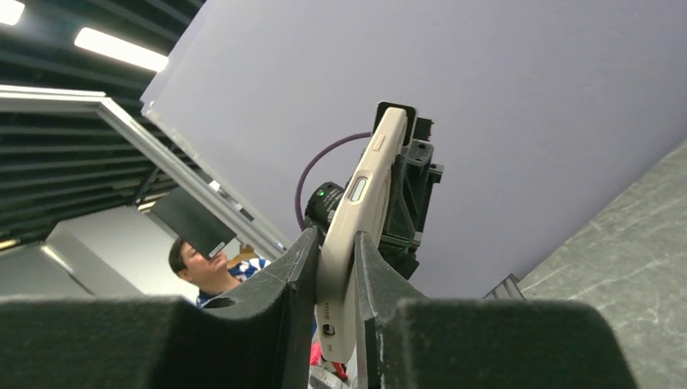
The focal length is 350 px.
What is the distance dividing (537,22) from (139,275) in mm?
3526

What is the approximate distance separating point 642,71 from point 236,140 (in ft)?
2.633

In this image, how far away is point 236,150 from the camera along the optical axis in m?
0.817

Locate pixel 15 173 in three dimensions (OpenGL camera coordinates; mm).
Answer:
(-2300, 136, -2394)

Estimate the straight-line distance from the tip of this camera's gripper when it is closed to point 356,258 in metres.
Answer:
0.036

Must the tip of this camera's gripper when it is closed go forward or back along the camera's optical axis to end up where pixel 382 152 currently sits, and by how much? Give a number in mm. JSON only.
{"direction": "forward", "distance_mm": 34}

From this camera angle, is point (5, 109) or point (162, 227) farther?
point (162, 227)

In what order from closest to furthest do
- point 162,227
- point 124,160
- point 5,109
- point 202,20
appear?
point 5,109
point 202,20
point 124,160
point 162,227

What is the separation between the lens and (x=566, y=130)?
0.647 m

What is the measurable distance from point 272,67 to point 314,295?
0.713 m

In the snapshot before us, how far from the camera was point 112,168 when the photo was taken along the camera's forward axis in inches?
126.37

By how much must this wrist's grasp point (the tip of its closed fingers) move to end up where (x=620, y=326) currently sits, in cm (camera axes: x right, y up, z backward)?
(35.3, -15.2, -29.7)

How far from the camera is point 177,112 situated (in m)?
0.835

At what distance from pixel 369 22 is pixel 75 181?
3.294m

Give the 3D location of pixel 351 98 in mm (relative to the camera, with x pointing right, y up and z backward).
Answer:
(3, 195, -729)

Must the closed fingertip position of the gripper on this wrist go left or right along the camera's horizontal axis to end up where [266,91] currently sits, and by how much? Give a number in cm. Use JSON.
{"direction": "left", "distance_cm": 17.8}

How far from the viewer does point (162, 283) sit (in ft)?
10.633

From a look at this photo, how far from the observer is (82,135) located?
2659 mm

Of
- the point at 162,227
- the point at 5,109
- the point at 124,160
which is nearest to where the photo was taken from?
the point at 5,109

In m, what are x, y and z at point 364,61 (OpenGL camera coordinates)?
(0.029, 0.264, -0.707)

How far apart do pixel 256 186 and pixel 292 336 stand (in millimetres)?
774

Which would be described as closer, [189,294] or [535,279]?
[535,279]

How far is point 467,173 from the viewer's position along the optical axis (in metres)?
0.702

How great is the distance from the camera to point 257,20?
0.743m

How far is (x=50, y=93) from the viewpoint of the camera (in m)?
0.648

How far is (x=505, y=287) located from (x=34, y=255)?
12.219 ft

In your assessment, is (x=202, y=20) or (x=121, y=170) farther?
(x=121, y=170)
